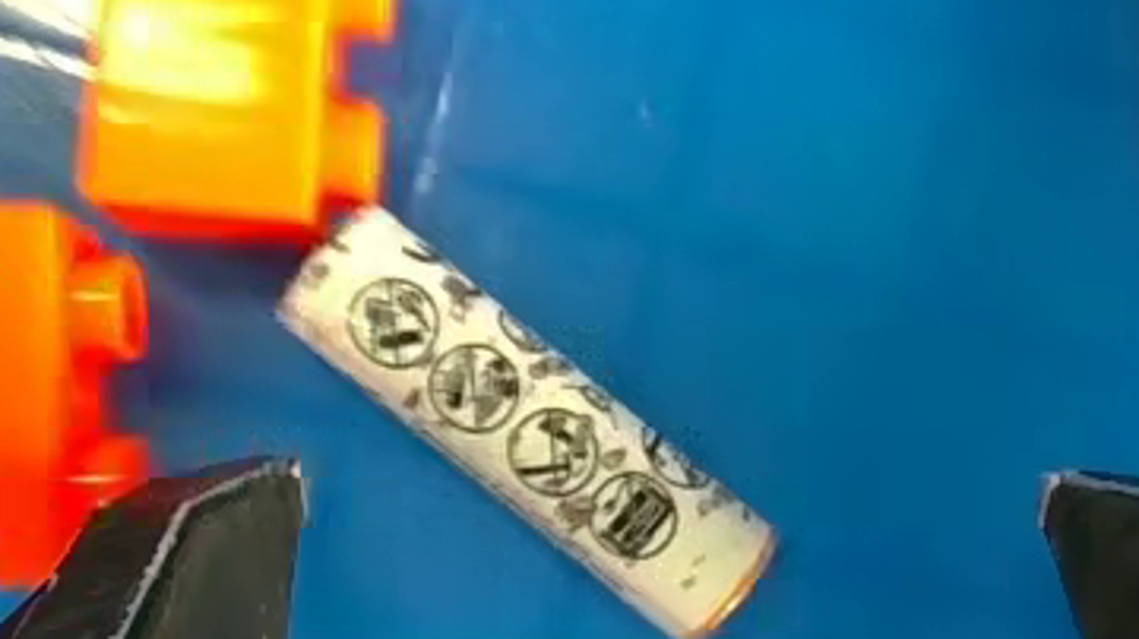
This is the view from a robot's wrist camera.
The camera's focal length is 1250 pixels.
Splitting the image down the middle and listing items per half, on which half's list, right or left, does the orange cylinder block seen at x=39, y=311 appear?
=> left
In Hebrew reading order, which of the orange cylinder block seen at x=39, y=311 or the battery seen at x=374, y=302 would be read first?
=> the battery
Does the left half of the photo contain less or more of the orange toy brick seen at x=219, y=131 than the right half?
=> more
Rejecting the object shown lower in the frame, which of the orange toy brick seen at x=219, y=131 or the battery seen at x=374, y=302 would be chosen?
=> the orange toy brick
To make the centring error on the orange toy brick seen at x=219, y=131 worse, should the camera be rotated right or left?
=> right
